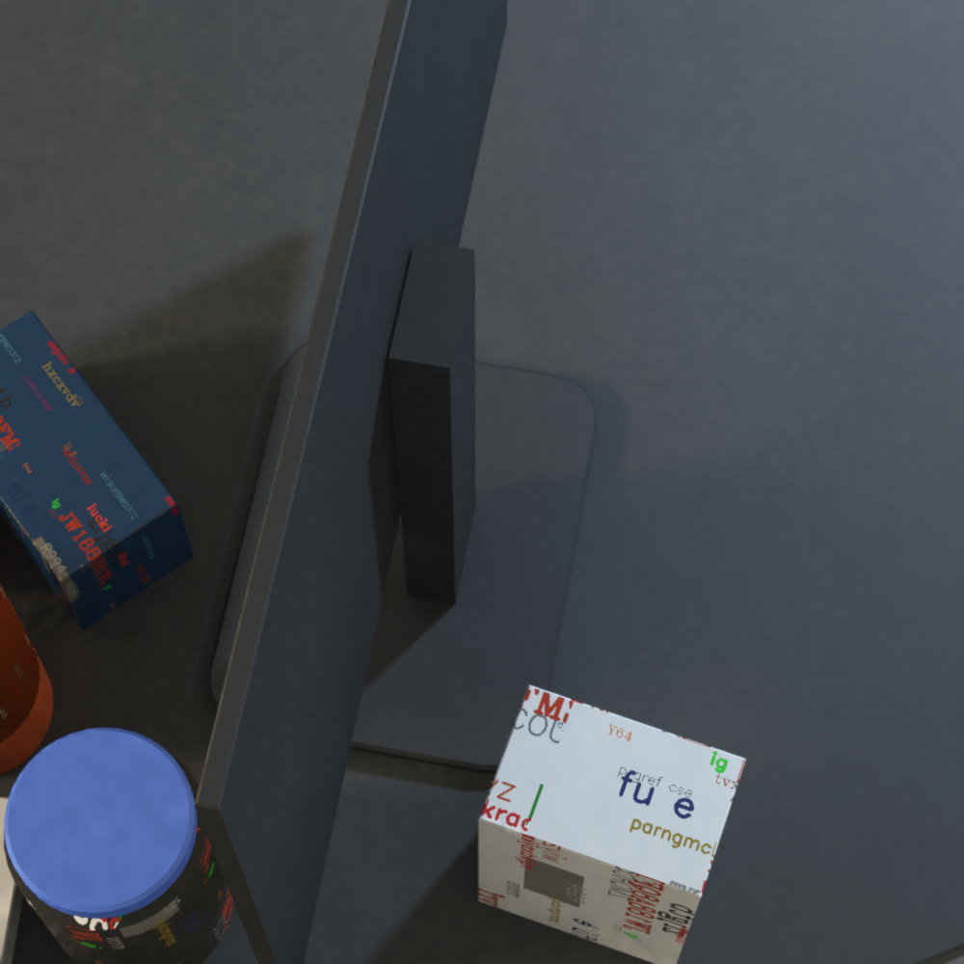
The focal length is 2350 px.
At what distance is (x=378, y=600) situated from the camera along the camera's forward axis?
1.074 meters

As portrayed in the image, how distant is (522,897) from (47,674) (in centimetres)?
27.1

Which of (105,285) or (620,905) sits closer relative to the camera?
(620,905)

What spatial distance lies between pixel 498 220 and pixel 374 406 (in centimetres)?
37.4

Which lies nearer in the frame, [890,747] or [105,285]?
[890,747]

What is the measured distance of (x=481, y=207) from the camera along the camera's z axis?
1.293 metres

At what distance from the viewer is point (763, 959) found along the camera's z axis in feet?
3.700

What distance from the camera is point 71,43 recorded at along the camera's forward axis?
1335 millimetres

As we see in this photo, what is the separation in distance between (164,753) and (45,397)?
0.234 meters

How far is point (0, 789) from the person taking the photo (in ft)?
3.809

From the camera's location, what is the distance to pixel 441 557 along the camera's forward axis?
3.722ft

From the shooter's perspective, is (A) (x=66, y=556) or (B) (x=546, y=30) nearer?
(A) (x=66, y=556)

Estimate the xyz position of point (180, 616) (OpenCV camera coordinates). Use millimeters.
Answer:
(-154, 69, 1197)

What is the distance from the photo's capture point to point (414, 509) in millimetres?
1085

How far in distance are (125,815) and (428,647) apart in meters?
0.225

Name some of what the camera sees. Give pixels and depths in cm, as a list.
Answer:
- monitor [373,469]: 97.0 cm

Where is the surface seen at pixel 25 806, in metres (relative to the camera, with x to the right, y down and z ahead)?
(-0.195, 0.139, 1.005)

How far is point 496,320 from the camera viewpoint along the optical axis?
1265 millimetres
